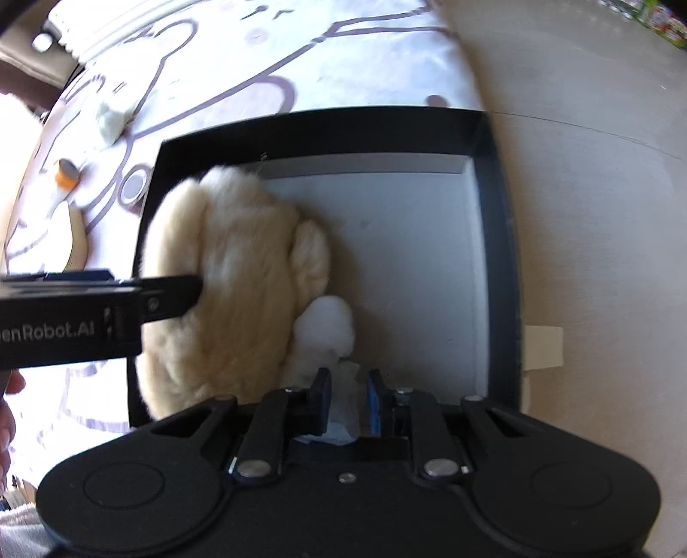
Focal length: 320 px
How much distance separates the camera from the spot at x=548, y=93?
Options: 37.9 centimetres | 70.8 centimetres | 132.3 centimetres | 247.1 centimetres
37.9 centimetres
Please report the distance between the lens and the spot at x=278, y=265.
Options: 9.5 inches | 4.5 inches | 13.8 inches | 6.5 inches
6.5 inches
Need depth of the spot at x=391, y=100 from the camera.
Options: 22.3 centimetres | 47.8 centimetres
22.3 centimetres
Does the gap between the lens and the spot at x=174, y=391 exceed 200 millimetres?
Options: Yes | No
No
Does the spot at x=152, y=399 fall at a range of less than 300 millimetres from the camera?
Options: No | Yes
Yes
